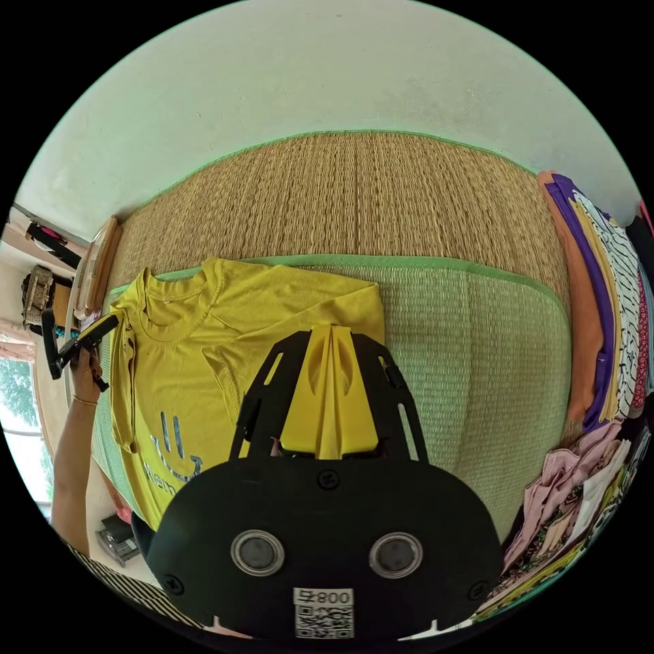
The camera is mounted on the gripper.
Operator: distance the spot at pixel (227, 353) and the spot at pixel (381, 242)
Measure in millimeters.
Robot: Somewhere around 237 mm.
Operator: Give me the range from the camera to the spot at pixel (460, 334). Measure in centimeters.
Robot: Depth: 18.0 cm.
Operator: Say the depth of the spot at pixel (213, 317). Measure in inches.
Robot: It's 9.1 in away.
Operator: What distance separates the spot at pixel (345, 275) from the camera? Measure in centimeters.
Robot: Around 21.3 cm.
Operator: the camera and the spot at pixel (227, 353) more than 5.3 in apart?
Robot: Yes
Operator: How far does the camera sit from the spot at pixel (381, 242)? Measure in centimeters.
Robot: Roughly 21.2 cm from the viewpoint.
